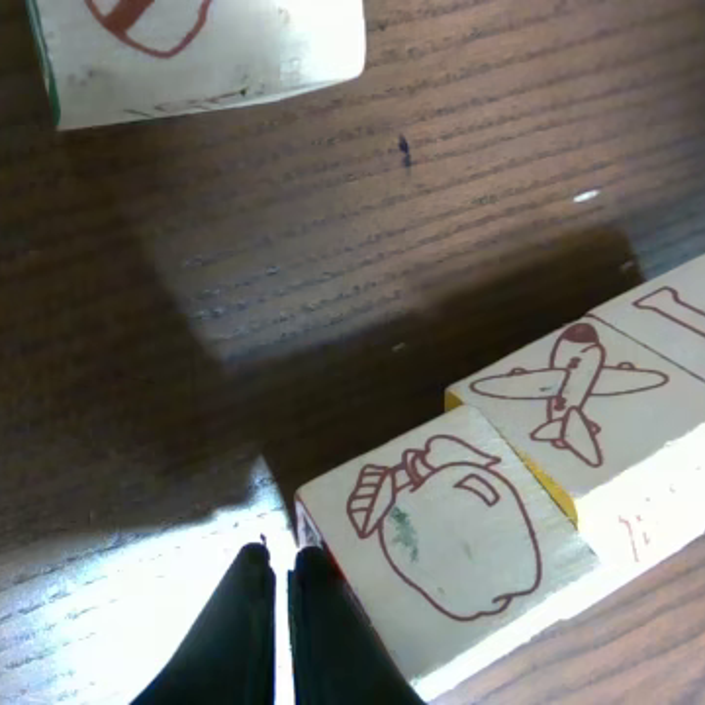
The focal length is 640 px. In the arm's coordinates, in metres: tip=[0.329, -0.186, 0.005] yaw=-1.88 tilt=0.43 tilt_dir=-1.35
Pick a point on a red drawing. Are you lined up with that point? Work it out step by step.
Red drawing: at (578, 378)
Going straight down, the gripper lands at: (247, 532)
Offset right in the image ≈ 0.045 m
Offset up in the image ≈ 0.029 m
Image right, in the arm's axes = (cos(yaw), sin(yaw)) = (cos(-1.88), sin(-1.88)) = (-0.304, -0.953)
Image up, in the arm's axes = (-sin(yaw), cos(yaw)) = (0.953, -0.304)
Move = offset right × image right + offset up × image up = 0.045 × (-0.304, -0.953) + 0.029 × (0.953, -0.304) = (0.014, -0.052) m
Goal = tip + move = (0.329, -0.186) + (0.014, -0.052) = (0.343, -0.238) m
Distance to move = √(0.014² + (-0.052)²) = 0.054 m
Lined up (within 0.02 m)? 0.054 ≥ 0.02, so no
